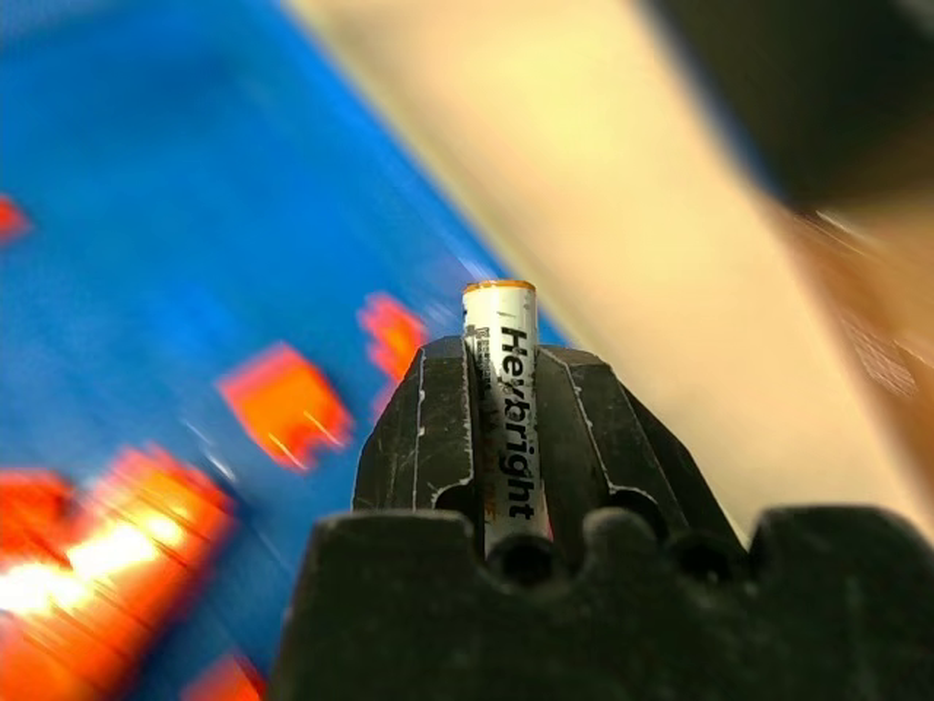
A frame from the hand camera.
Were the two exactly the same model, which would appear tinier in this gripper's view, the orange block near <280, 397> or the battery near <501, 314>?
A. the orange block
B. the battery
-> A
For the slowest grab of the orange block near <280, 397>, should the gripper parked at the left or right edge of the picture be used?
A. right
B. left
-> A
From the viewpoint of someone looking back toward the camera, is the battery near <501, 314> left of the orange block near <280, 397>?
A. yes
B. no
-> A
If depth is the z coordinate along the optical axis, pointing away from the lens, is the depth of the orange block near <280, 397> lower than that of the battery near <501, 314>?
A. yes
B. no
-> B
